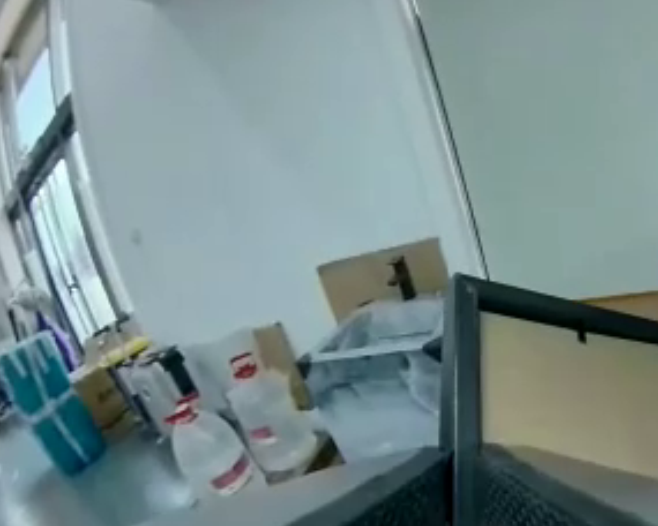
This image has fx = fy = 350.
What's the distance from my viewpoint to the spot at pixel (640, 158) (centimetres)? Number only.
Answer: 97.3
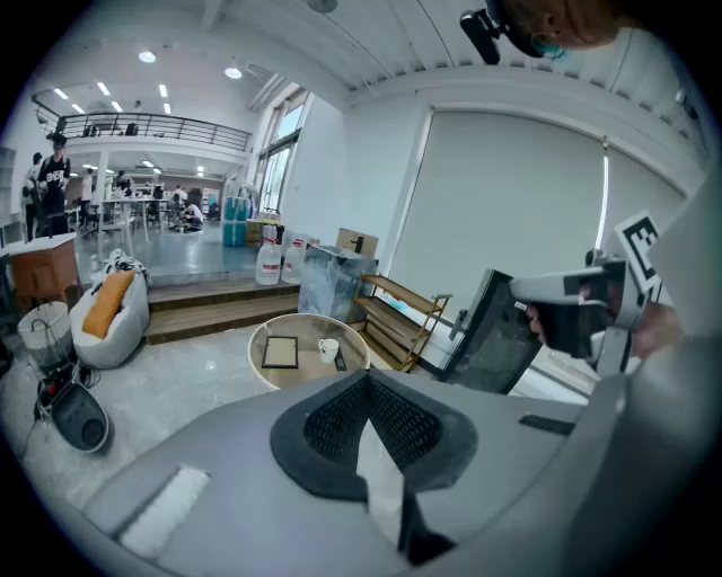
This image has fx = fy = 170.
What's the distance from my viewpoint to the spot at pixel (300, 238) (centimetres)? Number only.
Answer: 219.5
